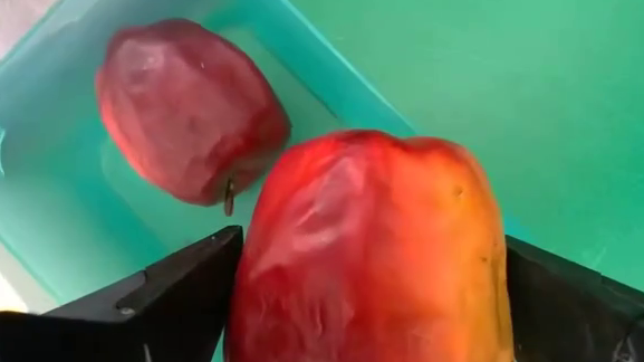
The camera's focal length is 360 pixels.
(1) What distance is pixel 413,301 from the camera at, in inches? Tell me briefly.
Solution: Roughly 2.7 inches.
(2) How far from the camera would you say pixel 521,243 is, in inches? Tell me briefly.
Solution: 3.5 inches.
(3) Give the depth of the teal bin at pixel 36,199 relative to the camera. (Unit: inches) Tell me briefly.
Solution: Close to 7.4 inches.
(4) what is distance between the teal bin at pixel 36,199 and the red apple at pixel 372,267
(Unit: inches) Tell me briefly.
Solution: Somewhere around 7.7 inches.
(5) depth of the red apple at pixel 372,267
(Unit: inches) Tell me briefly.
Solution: 2.8 inches, roughly.
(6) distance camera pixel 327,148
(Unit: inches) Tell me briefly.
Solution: About 3.3 inches.
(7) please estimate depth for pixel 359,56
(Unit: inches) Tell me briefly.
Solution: Approximately 7.2 inches.
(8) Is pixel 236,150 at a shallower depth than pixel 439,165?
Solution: no
